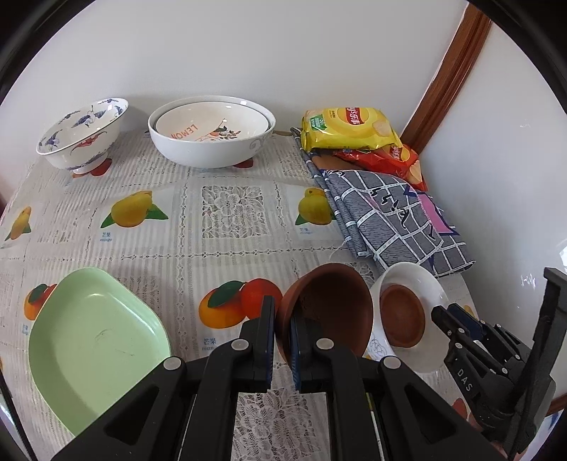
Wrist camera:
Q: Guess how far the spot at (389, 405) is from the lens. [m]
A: 0.047 meters
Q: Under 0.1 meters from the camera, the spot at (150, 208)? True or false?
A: False
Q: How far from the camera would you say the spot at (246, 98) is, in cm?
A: 36.0 centimeters
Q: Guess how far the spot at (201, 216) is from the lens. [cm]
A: 24.6 centimeters
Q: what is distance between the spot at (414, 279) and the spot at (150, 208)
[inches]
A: 12.5 inches
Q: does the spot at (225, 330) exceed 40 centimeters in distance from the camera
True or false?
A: False
